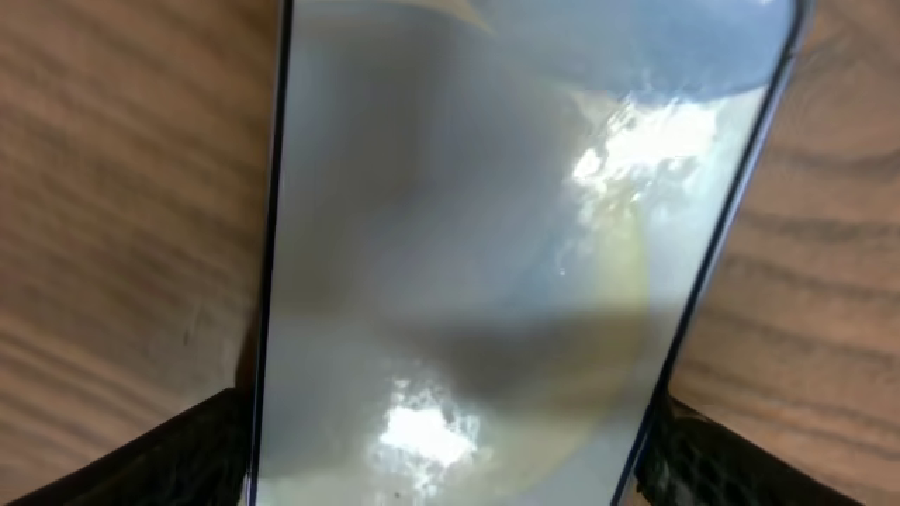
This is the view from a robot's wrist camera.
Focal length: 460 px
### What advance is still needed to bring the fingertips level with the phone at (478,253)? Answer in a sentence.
To be level with the phone at (478,253), the gripper must still advance 6 mm.

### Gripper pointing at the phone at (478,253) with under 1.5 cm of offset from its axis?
No

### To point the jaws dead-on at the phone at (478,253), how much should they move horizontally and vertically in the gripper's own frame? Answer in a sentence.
In the gripper frame, pointing the fingers straight at the phone at (478,253) calls for a shift of 6 mm right and 35 mm up.

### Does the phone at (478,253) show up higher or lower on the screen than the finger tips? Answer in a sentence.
In the photo, the phone at (478,253) appears higher than the finger tips.

